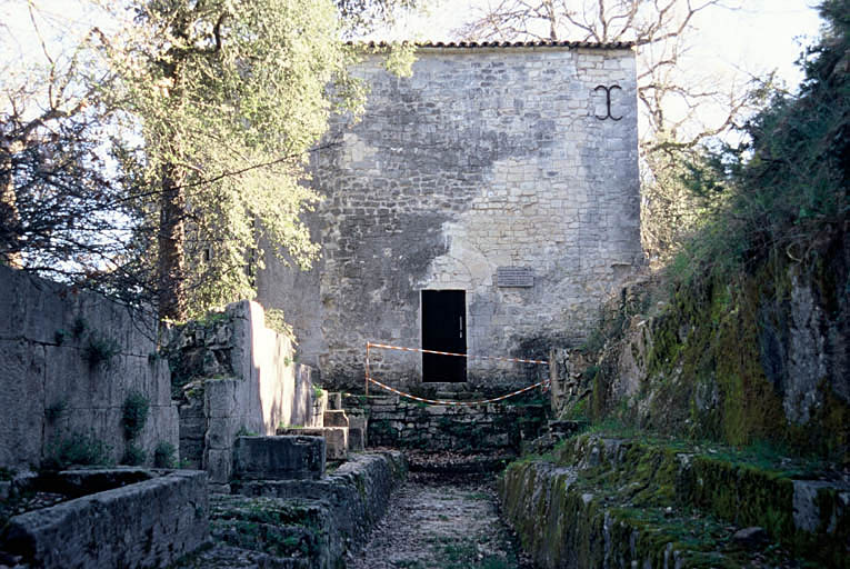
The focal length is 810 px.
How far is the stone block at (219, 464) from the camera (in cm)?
720.3
